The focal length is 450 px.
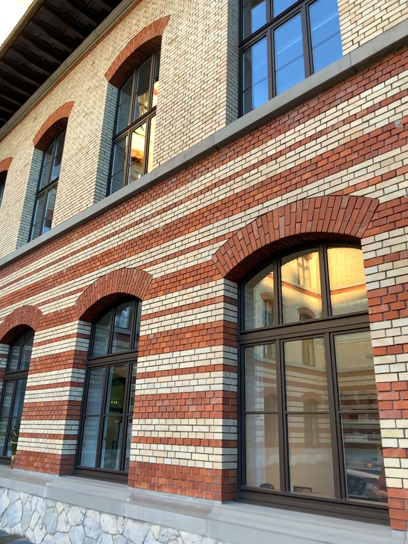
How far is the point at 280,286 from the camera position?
4922 millimetres

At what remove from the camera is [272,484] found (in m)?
4.36

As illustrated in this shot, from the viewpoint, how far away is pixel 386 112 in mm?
4258

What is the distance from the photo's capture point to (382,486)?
346cm

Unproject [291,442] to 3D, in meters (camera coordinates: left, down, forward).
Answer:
(-0.87, 1.73, 4.44)

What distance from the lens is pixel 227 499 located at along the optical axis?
443cm

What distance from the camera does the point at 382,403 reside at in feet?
11.7

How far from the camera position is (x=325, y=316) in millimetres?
4414

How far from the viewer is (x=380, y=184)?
4098 millimetres

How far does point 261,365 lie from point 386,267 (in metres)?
1.76

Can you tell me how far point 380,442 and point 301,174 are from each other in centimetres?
271

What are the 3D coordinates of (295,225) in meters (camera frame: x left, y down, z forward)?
(-0.97, -0.43, 4.72)

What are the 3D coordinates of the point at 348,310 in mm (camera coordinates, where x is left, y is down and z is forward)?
(-1380, 418, 4277)

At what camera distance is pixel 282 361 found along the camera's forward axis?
186 inches

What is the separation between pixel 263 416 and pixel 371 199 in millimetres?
2415
